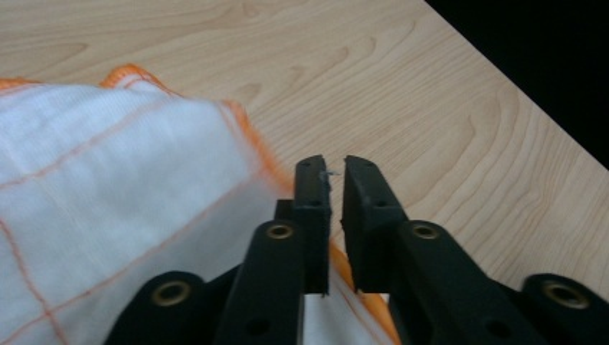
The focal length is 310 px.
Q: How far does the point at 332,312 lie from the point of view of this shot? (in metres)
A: 0.133
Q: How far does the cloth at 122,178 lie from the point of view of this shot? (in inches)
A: 5.4
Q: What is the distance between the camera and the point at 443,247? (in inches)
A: 2.5
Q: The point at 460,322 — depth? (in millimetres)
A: 45
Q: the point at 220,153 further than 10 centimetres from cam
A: Yes
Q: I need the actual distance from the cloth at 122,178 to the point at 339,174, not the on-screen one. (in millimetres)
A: 107
